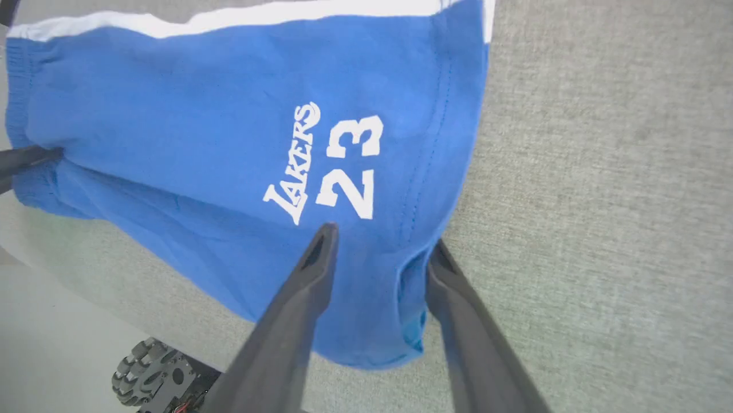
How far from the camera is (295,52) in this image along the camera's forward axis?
5.42 inches

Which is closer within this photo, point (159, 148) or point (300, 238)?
point (300, 238)

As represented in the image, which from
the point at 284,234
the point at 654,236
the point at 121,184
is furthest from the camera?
the point at 121,184

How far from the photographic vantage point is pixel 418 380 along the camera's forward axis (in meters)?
0.124

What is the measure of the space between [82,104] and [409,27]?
0.204 m

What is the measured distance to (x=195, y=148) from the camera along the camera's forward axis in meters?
0.152

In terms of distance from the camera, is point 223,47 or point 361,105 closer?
point 361,105

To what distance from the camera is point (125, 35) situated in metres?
0.172

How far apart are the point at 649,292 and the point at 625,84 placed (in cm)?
7.6

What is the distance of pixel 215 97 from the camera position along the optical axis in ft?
0.506

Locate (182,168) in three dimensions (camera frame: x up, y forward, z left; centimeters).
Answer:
(2.0, 15.1, 9.8)

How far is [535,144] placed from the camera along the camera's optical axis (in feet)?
0.360

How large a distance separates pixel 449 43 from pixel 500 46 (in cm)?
2.1

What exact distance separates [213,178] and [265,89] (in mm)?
54

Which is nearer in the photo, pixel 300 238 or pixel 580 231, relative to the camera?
pixel 580 231

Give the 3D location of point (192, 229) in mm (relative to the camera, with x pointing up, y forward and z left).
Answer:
(-13, 153, 94)

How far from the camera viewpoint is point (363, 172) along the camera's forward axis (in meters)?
0.123

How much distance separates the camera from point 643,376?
0.097m

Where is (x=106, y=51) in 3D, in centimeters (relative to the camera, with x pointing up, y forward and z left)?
(9.9, 17.4, 16.7)

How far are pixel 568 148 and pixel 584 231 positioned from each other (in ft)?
0.104

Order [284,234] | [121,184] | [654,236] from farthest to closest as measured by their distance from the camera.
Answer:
[121,184] > [284,234] > [654,236]

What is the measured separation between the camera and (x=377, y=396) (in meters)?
0.131

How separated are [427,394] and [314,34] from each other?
0.173 m
